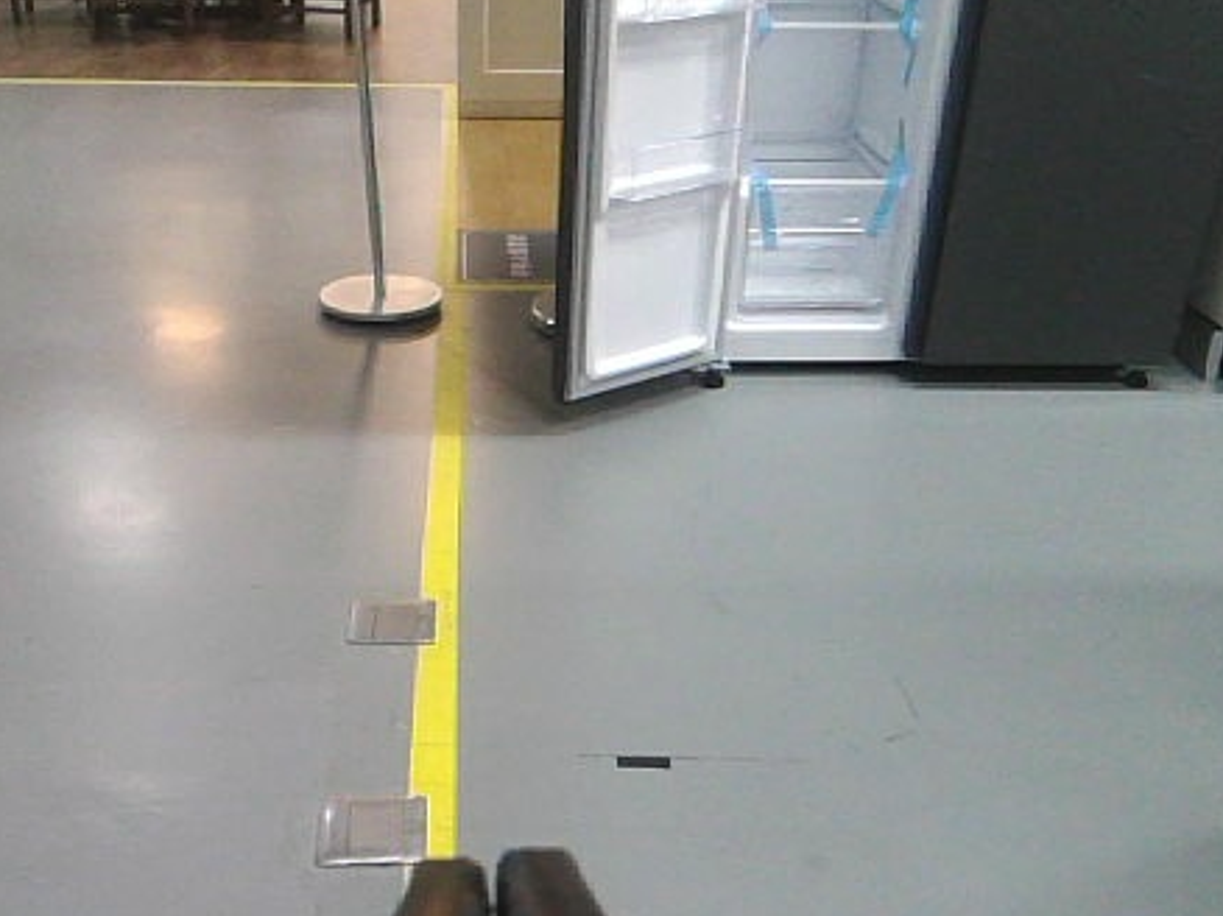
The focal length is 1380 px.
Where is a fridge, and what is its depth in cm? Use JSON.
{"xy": [945, 177], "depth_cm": 245.9}
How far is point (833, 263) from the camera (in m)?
2.622
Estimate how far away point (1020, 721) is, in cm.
166.9
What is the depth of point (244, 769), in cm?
159.2
